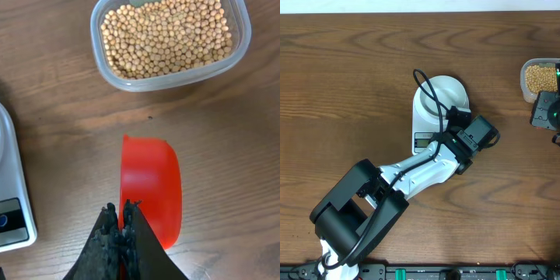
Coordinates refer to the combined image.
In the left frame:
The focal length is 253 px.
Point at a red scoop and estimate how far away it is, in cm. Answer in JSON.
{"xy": [151, 190], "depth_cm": 10.7}
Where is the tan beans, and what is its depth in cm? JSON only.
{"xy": [166, 35], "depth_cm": 27.9}
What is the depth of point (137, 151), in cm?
11.9
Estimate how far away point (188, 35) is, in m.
0.28
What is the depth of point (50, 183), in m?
0.33
